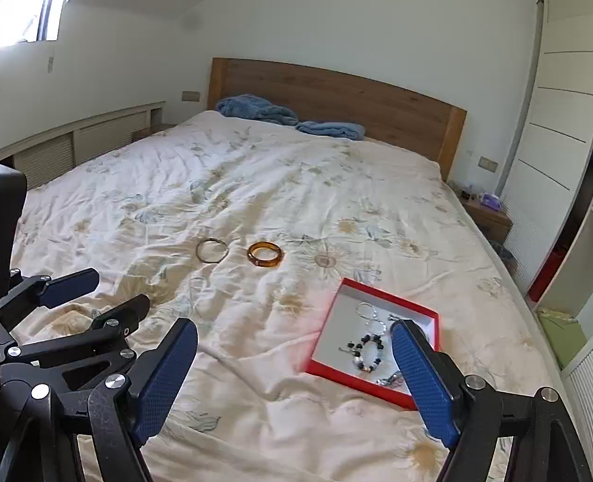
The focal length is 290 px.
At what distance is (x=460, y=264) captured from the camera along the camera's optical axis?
0.727 meters

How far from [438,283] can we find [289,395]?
44.2cm

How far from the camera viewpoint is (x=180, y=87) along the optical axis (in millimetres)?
1970

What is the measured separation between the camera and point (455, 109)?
5.307 feet

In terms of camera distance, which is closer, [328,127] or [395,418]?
[395,418]

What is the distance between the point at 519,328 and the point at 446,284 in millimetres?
221

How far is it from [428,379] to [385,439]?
1.031 ft

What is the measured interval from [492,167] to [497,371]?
1.976 metres

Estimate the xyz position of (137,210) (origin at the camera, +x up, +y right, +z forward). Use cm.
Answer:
(8.2, -42.1, 68.0)

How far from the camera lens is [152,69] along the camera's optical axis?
5.705 ft

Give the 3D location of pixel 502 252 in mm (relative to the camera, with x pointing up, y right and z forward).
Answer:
(-72, 1374, 1575)

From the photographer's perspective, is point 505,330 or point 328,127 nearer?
point 505,330

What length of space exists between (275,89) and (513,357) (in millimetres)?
1989

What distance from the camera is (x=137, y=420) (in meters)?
0.058

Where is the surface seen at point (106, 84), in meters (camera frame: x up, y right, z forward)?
(1.009, -1.218, 1.355)

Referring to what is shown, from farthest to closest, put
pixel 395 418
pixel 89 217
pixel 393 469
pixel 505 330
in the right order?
pixel 89 217 → pixel 505 330 → pixel 395 418 → pixel 393 469

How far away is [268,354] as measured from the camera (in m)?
0.419

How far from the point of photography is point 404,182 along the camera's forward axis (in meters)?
1.321

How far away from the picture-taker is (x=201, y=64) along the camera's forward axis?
6.058 feet

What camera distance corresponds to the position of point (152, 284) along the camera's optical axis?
0.472 meters

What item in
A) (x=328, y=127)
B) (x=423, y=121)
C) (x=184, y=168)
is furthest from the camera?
(x=423, y=121)

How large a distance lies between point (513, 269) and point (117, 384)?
204.6 cm

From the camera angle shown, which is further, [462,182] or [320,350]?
[462,182]
